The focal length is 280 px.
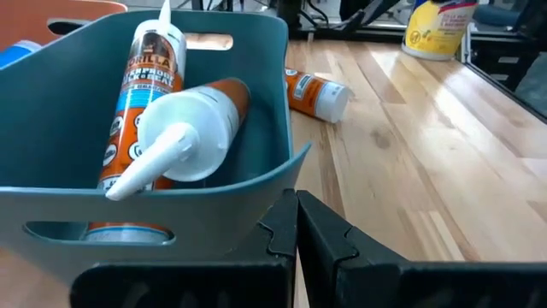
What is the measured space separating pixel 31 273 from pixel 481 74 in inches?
29.42

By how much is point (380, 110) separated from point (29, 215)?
41.0 cm

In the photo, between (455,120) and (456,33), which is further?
(456,33)

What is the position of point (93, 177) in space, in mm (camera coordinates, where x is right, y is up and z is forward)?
(-170, -20, 256)

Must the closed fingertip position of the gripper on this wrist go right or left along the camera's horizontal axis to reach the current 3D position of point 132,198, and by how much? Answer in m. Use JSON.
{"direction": "left", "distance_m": 0.071}

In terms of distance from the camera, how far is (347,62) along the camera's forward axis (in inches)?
22.67

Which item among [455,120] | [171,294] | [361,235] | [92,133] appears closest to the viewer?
[171,294]

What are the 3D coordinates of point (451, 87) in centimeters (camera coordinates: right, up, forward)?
(31.9, 12.4, 49.6)

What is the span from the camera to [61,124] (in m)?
0.22

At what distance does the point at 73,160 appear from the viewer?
234 millimetres

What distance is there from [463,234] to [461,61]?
0.53 metres

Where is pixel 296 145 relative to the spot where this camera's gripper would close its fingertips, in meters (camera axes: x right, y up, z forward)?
(0.015, 0.033, 0.232)

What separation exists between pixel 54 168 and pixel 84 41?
114 mm

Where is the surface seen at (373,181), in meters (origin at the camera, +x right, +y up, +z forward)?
(0.104, -0.027, 0.294)

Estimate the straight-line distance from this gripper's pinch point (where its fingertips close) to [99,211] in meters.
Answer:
0.09

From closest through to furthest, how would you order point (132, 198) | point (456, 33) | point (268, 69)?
point (132, 198) → point (268, 69) → point (456, 33)

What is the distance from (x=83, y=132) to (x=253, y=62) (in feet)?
0.67

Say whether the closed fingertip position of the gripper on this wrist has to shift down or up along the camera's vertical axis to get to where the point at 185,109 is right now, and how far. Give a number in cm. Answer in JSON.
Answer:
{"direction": "up", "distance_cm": 4.6}

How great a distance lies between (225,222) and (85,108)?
0.672 feet

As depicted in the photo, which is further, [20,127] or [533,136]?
[533,136]

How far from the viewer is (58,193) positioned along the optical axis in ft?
0.37

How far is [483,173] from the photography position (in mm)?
312

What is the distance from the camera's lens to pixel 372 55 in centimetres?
62.5

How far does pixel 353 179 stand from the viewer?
295mm

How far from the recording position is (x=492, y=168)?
31.9 centimetres

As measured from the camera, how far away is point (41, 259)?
149mm
